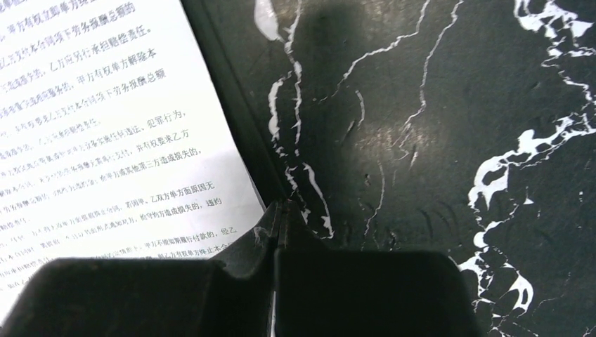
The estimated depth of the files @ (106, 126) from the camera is 142 millimetres.
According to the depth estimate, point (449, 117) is 131 millimetres from the camera.
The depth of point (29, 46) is 129 millimetres.
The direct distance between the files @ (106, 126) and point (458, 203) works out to 172 millimetres.
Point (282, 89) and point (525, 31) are 97 millimetres apart.
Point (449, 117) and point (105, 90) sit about 153 millimetres from each other.
